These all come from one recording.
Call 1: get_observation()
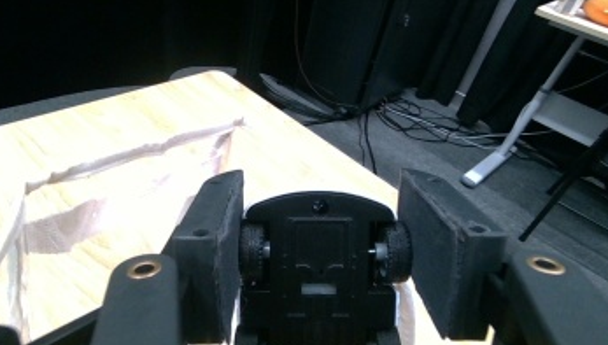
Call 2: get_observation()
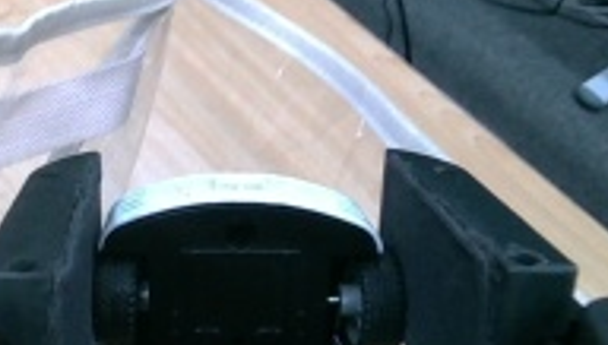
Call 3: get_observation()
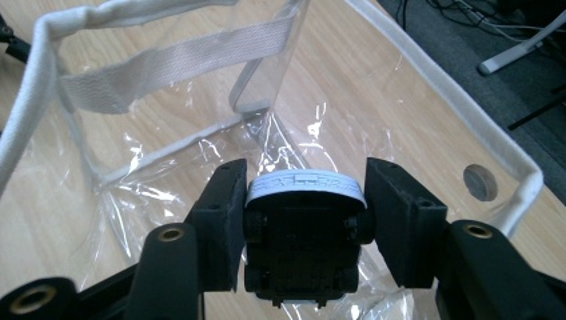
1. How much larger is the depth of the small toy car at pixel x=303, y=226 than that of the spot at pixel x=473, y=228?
2.5 centimetres.
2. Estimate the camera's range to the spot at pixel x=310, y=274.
9.5 centimetres.
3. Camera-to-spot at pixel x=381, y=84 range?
38.6 centimetres.
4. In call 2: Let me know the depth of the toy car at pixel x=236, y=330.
9.3 centimetres.
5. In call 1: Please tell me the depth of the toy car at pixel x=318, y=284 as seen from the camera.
9.4 centimetres.
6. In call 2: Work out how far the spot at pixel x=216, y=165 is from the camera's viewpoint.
40.4 centimetres.
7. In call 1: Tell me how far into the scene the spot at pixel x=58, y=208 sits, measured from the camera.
41.2 centimetres.
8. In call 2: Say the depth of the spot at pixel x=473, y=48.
164.0 centimetres.
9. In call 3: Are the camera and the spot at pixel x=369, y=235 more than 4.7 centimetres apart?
Yes.
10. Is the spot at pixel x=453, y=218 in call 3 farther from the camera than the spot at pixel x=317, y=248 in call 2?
Yes.
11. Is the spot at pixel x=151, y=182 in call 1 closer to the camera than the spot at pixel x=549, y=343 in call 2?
No.
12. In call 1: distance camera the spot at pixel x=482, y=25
190.4 centimetres.
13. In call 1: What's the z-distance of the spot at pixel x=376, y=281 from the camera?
9.6 centimetres.
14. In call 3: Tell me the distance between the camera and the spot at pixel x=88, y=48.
32.8 centimetres.
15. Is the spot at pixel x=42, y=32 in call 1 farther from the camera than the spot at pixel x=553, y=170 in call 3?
No.
